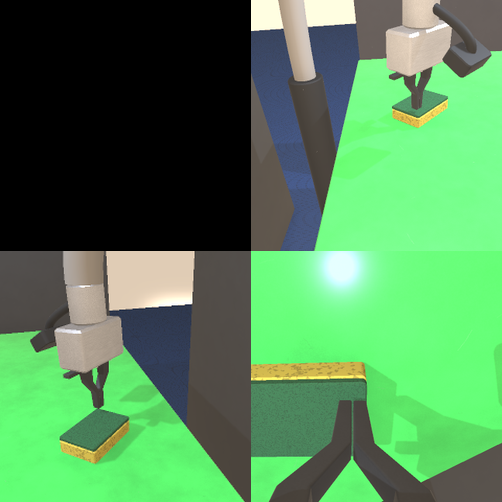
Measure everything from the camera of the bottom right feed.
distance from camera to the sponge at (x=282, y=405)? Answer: 12.8 centimetres
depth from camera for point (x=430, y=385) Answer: 16.4 centimetres
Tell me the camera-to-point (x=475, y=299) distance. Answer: 13.5 centimetres
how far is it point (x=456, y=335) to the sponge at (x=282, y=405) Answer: 11.6 centimetres
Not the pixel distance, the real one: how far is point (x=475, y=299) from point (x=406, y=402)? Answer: 8.0 centimetres
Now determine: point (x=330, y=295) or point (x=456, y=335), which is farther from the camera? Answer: Point (x=456, y=335)
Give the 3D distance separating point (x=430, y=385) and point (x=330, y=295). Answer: 9.2 centimetres
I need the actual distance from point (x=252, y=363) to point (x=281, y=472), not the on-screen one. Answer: 12.0 centimetres
